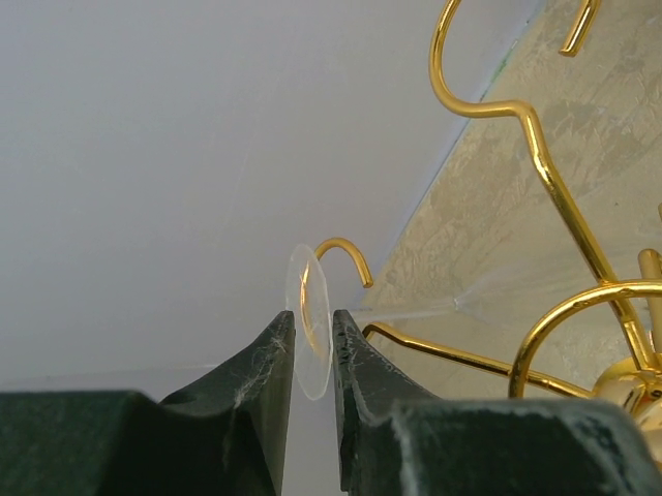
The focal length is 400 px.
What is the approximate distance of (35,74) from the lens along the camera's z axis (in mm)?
299

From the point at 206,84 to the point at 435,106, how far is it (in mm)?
258

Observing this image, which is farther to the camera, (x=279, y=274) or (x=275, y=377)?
(x=279, y=274)

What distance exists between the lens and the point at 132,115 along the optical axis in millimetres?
343

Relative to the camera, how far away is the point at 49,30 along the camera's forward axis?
0.941 feet

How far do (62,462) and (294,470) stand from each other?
547mm

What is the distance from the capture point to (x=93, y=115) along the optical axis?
33.0cm

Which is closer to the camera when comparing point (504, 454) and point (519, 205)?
point (504, 454)

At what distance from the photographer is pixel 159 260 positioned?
44.3 cm

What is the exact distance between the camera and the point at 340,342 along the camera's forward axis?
10.9 cm

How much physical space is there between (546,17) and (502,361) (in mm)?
359

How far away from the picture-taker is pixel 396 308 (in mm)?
558

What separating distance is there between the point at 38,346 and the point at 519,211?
1.781 ft

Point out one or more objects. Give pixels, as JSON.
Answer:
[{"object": "wine glass", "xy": [310, 331]}]

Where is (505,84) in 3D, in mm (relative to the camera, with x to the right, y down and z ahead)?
(187, -185, 441)

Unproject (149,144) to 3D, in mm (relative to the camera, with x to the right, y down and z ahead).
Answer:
(-170, -98, 363)

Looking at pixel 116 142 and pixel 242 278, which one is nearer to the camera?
pixel 116 142

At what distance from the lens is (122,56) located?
1.029 feet
